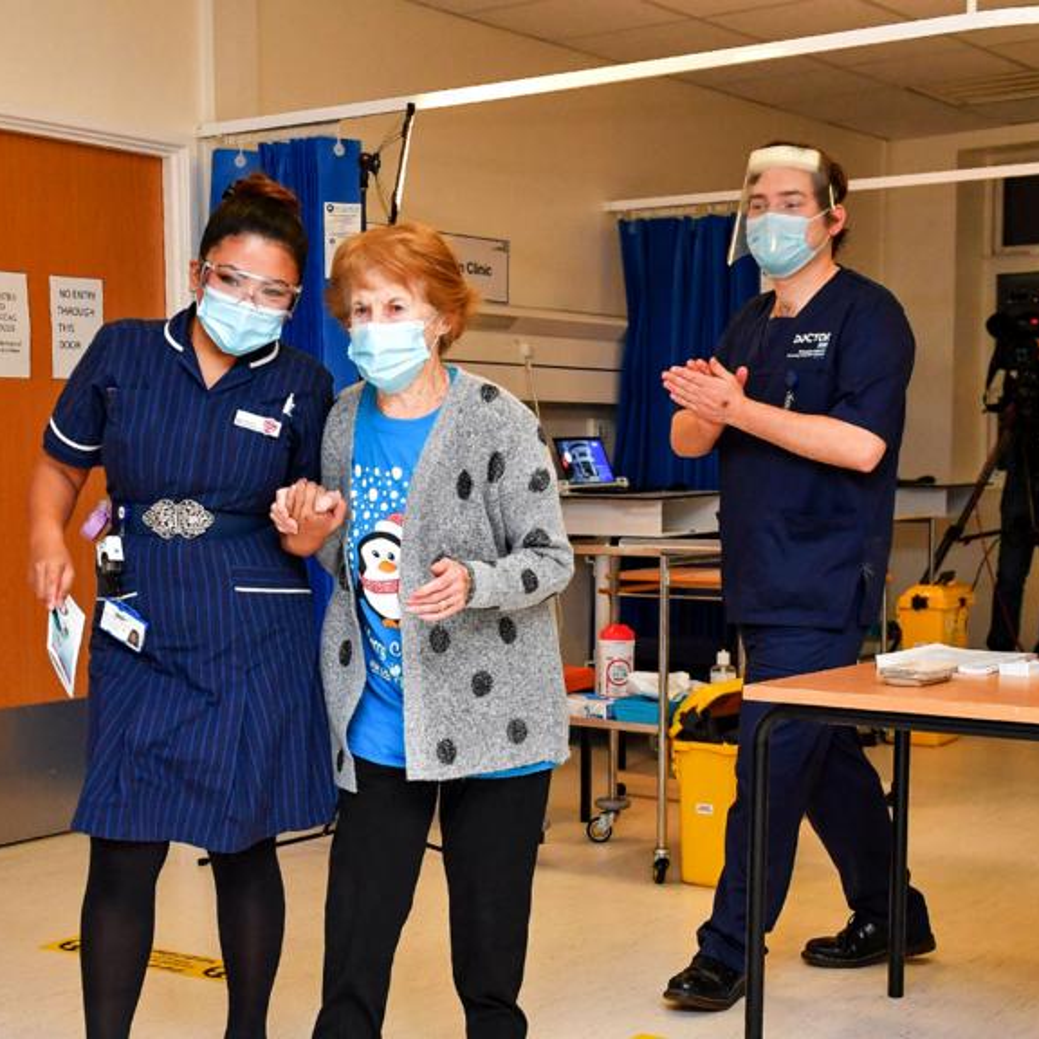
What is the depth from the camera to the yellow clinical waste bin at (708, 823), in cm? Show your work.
Edges: (703, 742), (703, 887)
Real size parallel to the image plane ≈ 34.5 cm
Apparent size = 887 - 742 = 145 px
Focal length ≈ 1740 px
Depth = focal length × real size / apparent size = 1740 × 34.5 / 145 = 414.0 cm
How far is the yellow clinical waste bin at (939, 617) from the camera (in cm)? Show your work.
Edges: (895, 612), (971, 612)
Real size parallel to the image plane ≈ 27.6 cm
Apparent size = 971 - 895 = 76 px
Depth = focal length × real size / apparent size = 1740 × 27.6 / 76 = 631.9 cm
